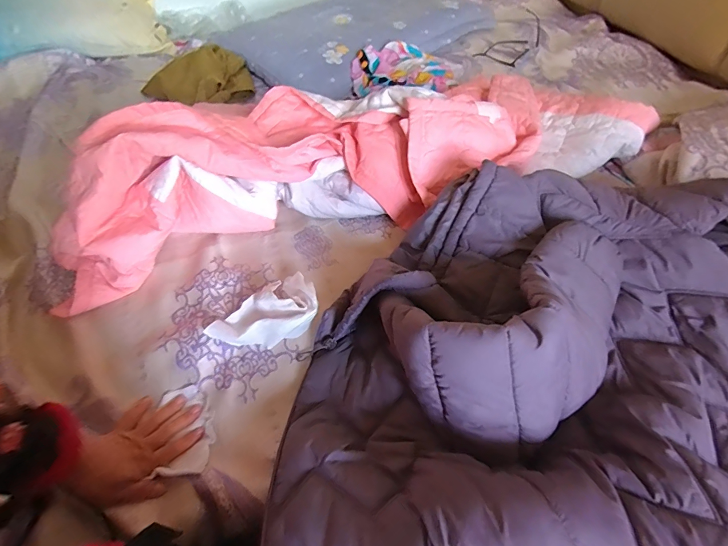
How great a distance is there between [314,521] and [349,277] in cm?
35.6

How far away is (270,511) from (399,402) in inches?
6.80

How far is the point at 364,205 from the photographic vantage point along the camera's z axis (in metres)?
0.68

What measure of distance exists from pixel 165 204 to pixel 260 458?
1.323 ft

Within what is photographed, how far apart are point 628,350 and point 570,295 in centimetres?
11.2

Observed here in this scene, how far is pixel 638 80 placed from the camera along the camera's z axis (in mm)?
934

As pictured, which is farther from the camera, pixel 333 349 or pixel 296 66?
pixel 296 66

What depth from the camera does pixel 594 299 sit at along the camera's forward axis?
0.51 m

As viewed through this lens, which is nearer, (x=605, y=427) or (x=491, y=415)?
(x=491, y=415)

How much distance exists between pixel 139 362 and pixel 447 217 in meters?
0.49

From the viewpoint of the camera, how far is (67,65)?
1013mm

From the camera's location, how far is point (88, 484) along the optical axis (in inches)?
16.42

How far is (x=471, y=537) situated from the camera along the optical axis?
0.963ft

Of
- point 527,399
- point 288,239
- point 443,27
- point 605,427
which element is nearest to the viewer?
point 527,399

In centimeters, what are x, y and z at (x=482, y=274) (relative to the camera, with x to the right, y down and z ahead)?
(16.6, 0.2, 54.4)

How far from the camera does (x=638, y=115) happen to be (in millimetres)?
736

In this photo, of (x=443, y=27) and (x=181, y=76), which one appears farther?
(x=443, y=27)

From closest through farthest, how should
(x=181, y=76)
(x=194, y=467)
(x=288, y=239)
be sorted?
(x=194, y=467) < (x=288, y=239) < (x=181, y=76)

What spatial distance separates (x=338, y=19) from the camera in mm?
1066

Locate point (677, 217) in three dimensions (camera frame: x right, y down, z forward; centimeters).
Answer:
(43.3, -7.6, 53.5)

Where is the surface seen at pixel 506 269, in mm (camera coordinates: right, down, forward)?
(198, -4, 538)

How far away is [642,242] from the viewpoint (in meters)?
0.55

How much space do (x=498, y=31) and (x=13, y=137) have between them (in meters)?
1.31
